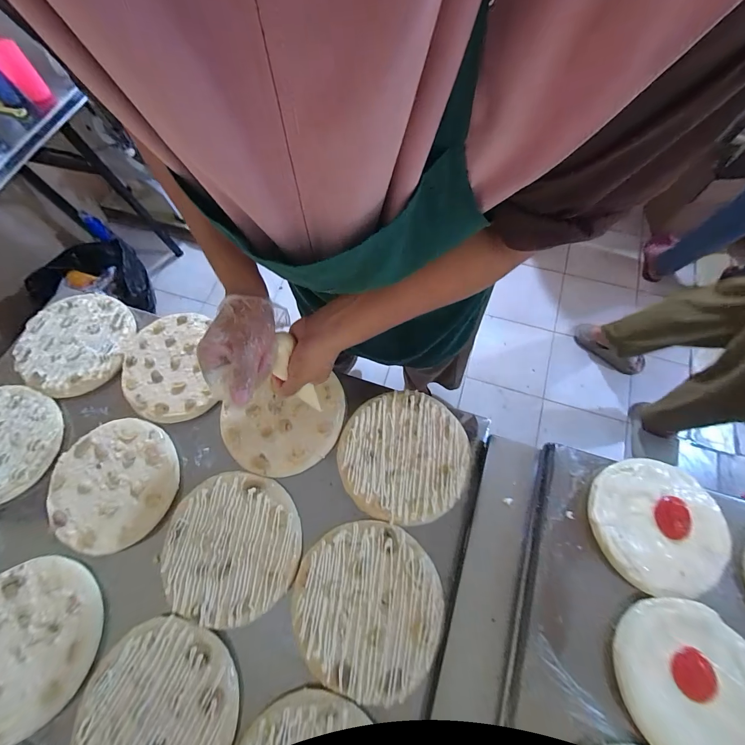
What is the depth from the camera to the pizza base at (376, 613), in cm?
44.2
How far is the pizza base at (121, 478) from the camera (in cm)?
52.8
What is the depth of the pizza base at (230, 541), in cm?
48.4
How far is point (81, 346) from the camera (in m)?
0.605
